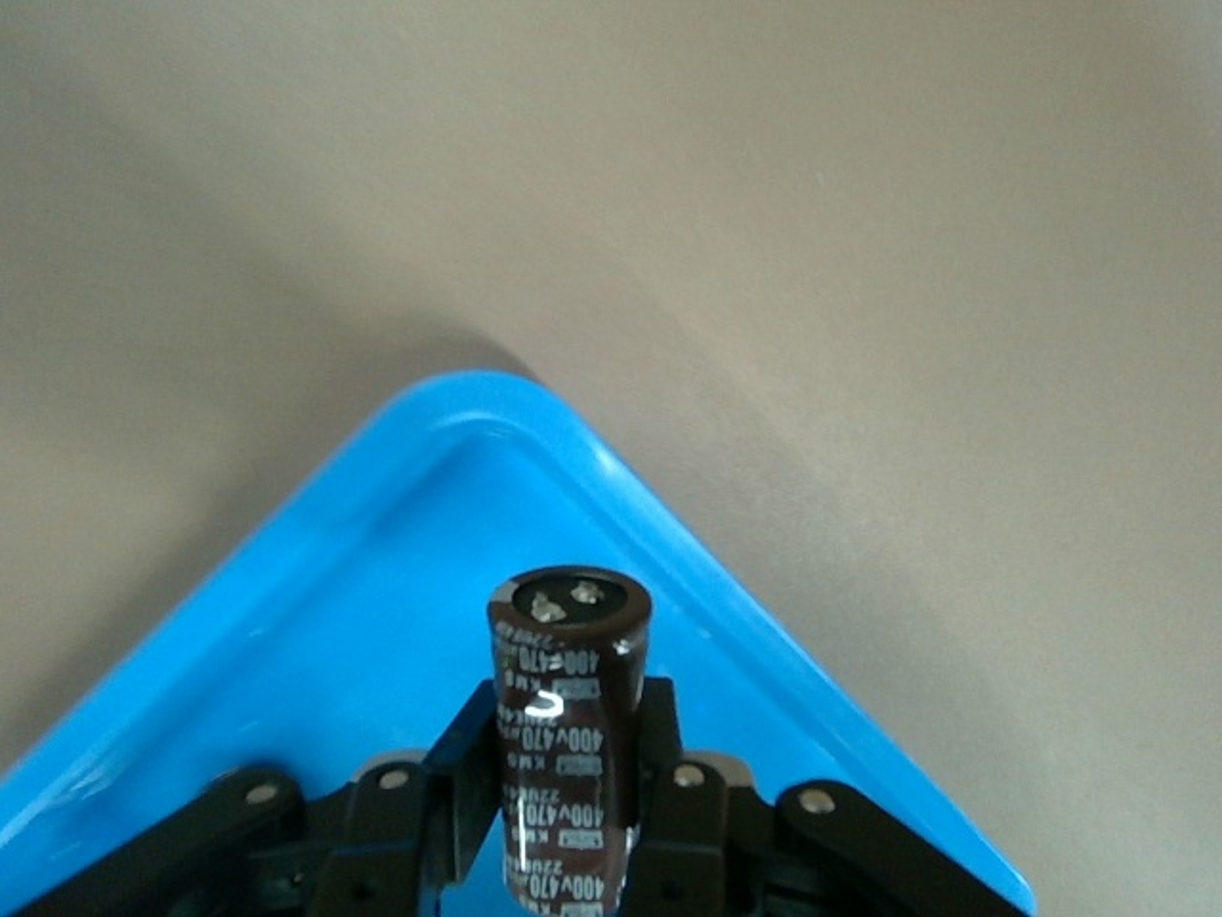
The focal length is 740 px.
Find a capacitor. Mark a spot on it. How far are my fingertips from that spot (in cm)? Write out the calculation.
Where the fingertips would meet: pixel (570, 746), depth ≈ 16.4 cm
Capacitor: pixel (568, 736), depth ≈ 12.6 cm
Ahead = object depth − fingertip depth = 12.6 − 16.4 = -3.8 cm
Right of the fingertips ≈ 0.2 cm
Down from the fingertips ≈ -1.6 cm
Distance = √(ahead² + right² + down²) = √((-3.8)² + 0.2² + (-1.6)²) = 4.1 cm
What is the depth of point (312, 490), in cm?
20.5
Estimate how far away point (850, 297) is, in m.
0.245
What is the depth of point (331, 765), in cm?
26.1
